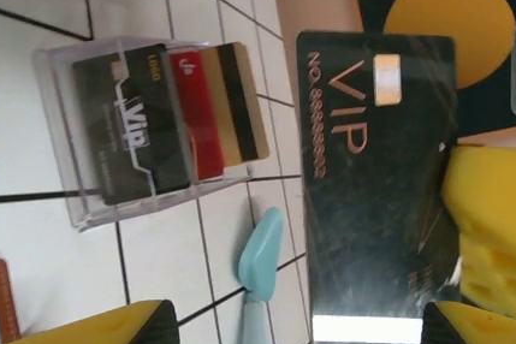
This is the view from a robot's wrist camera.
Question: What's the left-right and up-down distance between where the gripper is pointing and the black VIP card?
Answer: right by 1.8 cm, up by 0.9 cm

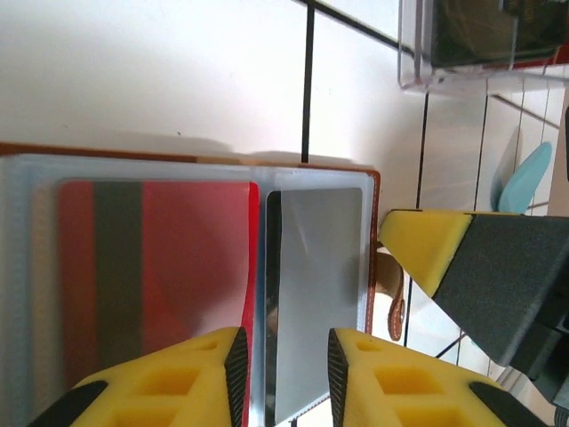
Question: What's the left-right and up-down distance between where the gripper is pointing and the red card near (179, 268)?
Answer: left by 3.0 cm, up by 1.6 cm

